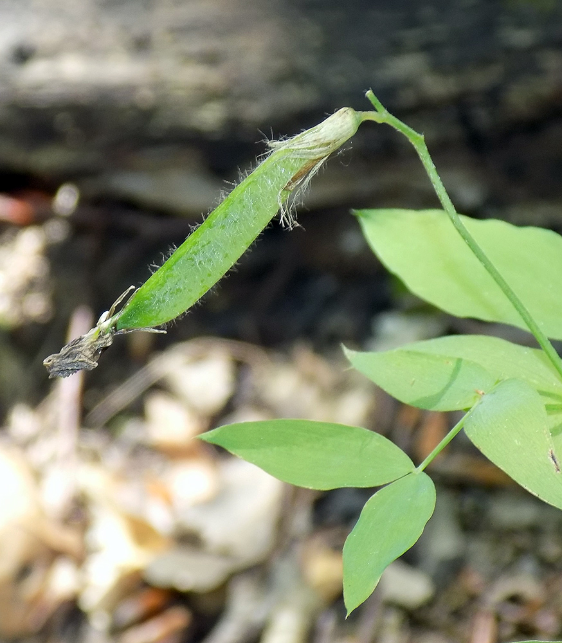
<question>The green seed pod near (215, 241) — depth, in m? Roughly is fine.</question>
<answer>0.12m.</answer>
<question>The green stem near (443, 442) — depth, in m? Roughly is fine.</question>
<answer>0.12m.</answer>
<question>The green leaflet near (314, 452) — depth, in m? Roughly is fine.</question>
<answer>0.12m.</answer>
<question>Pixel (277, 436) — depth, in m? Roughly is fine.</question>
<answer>0.12m.</answer>
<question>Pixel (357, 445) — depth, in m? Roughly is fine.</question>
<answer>0.12m.</answer>
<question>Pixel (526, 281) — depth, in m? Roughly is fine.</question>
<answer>0.14m.</answer>
